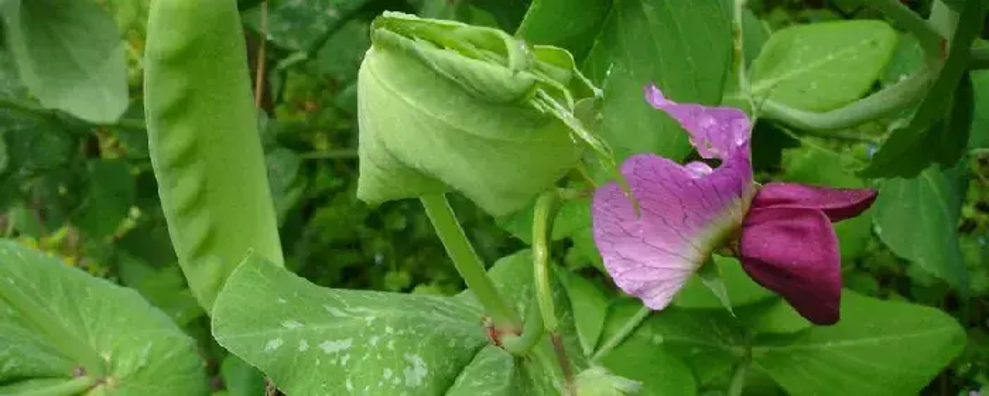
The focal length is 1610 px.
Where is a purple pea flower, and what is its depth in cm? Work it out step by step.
Pixel: (721, 218)
Endpoints: (596, 193), (837, 246)
Size in pixels = sqrt((837 - 596)^2 + (246 - 193)^2) = 247 px
Physical size: about 3.0 cm
Depth = focal length * physical size / size in pixels = 1610 * 3.0 / 247 = 19.6 cm
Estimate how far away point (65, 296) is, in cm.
27.7
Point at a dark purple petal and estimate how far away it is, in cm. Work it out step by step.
Pixel: (794, 259)
Endpoints: (755, 208), (838, 316)
Size in pixels = sqrt((838 - 755)^2 + (316 - 208)^2) = 136 px
Physical size: about 1.7 cm
Depth = focal length * physical size / size in pixels = 1610 * 1.7 / 136 = 20.1 cm
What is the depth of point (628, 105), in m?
0.218
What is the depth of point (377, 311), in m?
0.219
